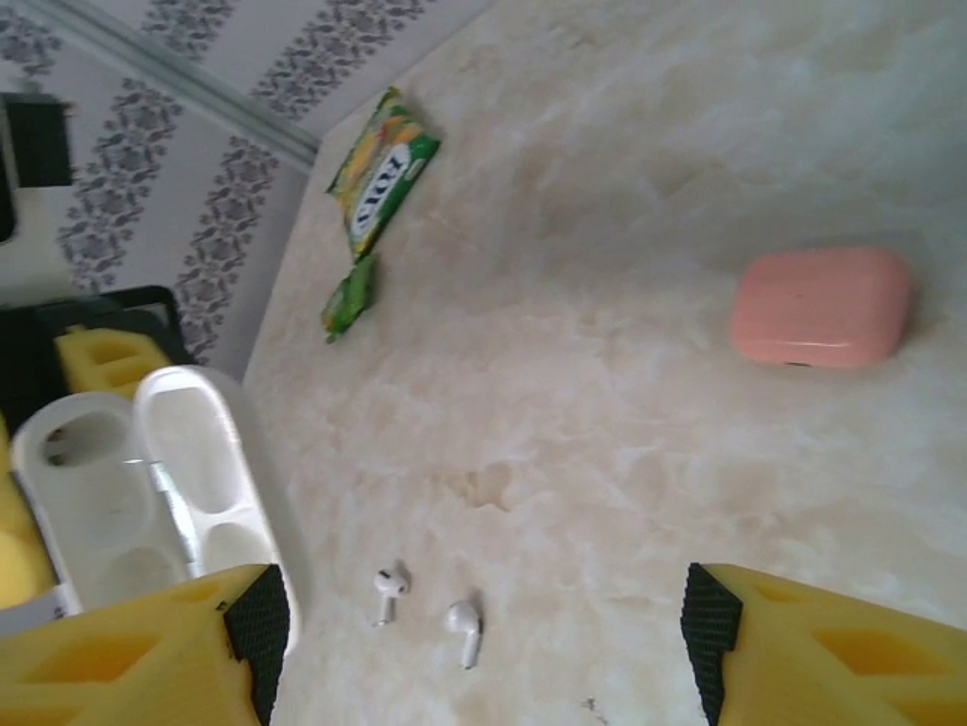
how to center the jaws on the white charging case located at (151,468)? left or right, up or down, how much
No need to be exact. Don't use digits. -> Left seven centimetres, up zero centimetres.
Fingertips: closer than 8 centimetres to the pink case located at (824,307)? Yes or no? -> No.
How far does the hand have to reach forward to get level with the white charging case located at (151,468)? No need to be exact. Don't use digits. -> Three centimetres.
